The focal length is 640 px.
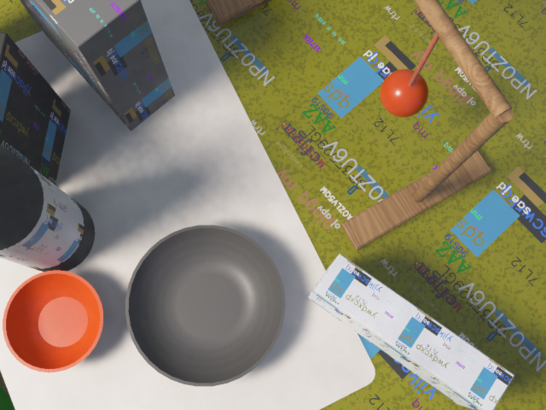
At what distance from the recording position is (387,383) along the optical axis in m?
0.607

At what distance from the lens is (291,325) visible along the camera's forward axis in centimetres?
61.6

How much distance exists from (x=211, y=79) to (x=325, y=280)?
262 millimetres

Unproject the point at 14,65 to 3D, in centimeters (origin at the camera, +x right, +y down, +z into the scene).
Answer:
(-21.0, -11.3, 51.6)

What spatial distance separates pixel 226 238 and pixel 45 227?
0.569ft

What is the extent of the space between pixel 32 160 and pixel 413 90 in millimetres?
341

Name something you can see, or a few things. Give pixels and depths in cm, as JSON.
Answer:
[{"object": "ball", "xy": [403, 94], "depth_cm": 51.5}, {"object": "box", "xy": [410, 336], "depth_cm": 52.6}, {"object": "bowl", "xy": [205, 306], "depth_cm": 61.5}]

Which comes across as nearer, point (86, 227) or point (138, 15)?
point (138, 15)

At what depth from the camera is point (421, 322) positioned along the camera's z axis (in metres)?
0.528

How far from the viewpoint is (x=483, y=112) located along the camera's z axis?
2.188 feet

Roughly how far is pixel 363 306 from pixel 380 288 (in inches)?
0.80

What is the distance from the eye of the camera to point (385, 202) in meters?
0.633

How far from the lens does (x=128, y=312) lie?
1.915 ft

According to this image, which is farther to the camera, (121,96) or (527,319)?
(527,319)

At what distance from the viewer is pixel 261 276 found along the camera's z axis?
0.610 metres

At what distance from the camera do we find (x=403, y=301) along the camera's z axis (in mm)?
532

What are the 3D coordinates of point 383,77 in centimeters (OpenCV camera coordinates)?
(11.7, -13.5, 67.4)
